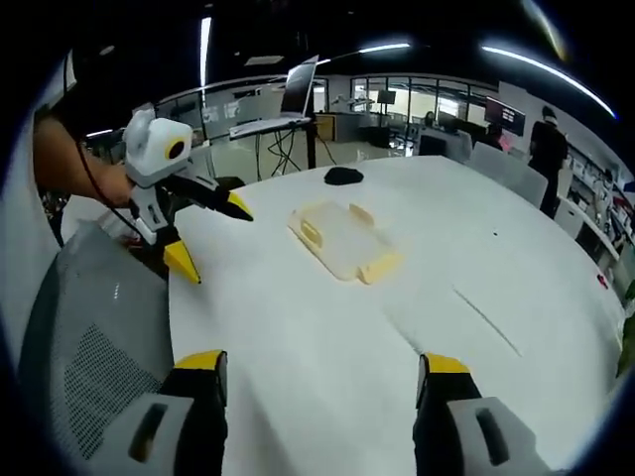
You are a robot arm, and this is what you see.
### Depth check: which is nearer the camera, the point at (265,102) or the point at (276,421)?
point at (276,421)

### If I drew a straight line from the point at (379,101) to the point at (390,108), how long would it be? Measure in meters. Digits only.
0.57

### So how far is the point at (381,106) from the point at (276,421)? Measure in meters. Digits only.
5.27

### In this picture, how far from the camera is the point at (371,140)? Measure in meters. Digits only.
4.01

